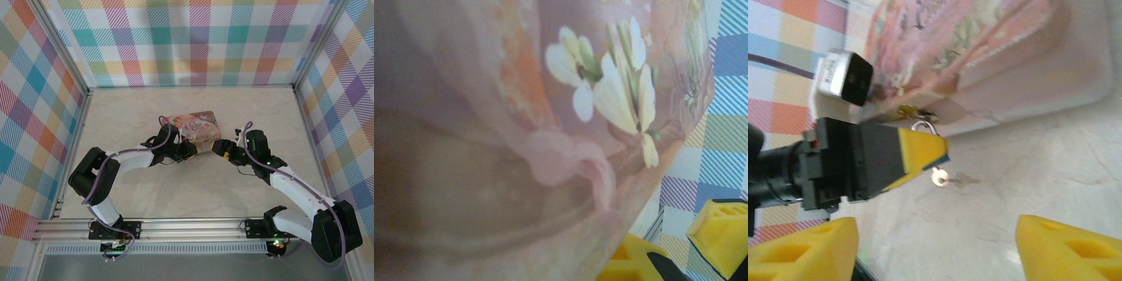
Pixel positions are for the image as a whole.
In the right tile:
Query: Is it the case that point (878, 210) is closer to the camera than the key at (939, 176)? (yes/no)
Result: no
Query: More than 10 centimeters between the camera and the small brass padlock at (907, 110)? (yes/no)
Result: yes
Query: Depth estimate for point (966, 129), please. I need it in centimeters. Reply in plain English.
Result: The range from the camera to point (966, 129) is 23.0 centimeters.
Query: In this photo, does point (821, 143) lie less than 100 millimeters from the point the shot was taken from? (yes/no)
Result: no
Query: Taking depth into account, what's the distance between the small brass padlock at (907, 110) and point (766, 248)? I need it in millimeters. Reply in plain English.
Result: Between the small brass padlock at (907, 110) and point (766, 248), the distance is 136 millimeters.
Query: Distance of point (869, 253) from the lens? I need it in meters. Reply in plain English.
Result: The depth of point (869, 253) is 0.460 meters.
